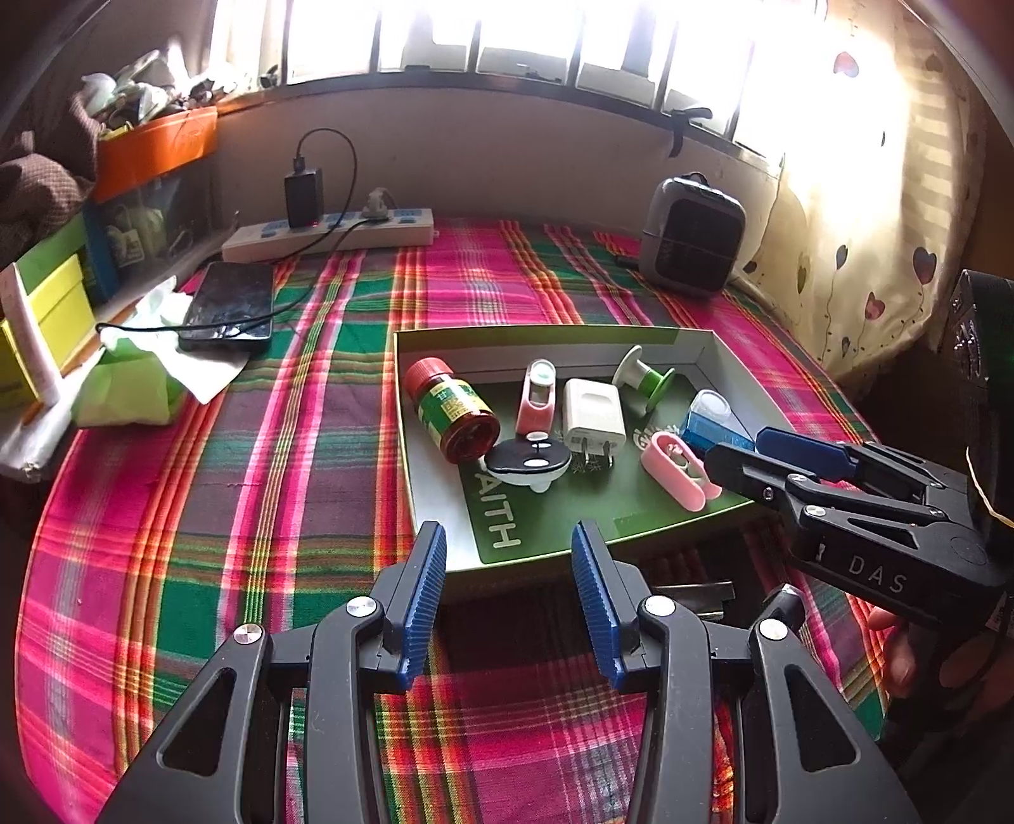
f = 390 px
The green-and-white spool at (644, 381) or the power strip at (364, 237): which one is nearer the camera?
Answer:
the green-and-white spool
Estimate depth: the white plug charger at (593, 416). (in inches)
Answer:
8.2 in
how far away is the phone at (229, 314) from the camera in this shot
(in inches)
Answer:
9.3 in
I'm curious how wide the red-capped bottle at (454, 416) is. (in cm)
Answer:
2.9 cm
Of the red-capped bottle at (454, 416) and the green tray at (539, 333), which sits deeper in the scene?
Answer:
the green tray
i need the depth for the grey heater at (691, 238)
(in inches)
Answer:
14.1 in
